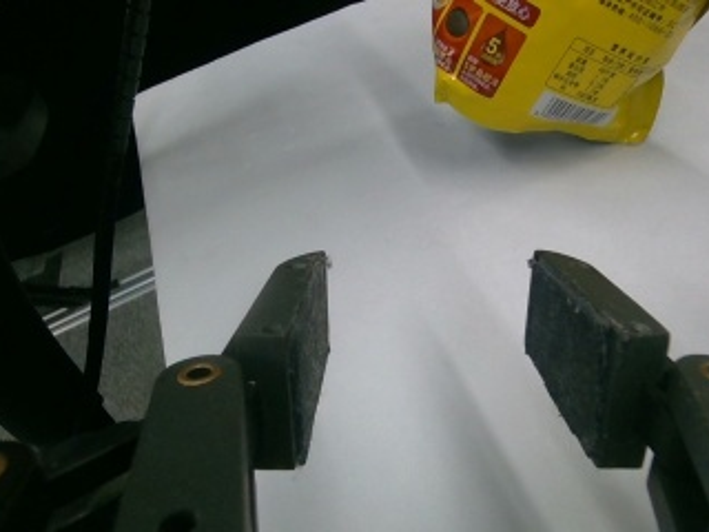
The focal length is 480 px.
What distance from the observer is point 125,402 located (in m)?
1.044

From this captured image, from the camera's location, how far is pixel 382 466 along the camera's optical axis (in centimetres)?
14.9

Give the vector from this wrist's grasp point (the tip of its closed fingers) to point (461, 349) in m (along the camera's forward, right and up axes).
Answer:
(0.054, 0.020, -0.023)

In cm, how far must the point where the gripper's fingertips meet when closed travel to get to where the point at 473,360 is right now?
6.1

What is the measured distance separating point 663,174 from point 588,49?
65 millimetres

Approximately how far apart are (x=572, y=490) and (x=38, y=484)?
125 mm

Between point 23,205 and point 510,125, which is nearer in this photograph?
point 510,125

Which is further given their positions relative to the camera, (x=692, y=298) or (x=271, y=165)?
(x=271, y=165)

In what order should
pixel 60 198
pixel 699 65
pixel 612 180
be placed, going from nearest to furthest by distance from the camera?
1. pixel 612 180
2. pixel 699 65
3. pixel 60 198

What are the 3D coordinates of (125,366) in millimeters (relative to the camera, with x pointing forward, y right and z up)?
(1102, -503, -223)

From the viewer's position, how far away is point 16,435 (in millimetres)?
372

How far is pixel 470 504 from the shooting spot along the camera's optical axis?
13.4cm

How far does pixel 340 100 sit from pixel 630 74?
0.165 meters

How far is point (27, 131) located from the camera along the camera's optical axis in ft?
0.785

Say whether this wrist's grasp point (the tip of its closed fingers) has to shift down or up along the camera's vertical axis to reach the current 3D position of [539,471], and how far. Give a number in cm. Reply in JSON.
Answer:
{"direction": "down", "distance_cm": 5.2}

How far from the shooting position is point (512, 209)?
199 millimetres

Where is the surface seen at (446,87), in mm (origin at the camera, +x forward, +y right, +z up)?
(187, 36, 70)

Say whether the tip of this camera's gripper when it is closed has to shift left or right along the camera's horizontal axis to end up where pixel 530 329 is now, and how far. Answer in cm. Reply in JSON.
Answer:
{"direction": "right", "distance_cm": 2.2}

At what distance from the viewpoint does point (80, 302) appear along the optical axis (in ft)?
4.050

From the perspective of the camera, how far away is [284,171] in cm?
26.0

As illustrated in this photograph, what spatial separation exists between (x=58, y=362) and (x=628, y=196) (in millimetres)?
372

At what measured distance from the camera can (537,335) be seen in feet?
0.324

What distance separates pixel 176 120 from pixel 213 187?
0.291 feet

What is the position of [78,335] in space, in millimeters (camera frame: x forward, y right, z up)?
(1166, -637, -162)

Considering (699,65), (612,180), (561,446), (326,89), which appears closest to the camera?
(561,446)

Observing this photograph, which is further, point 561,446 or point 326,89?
point 326,89

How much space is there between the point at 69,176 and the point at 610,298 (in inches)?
50.08
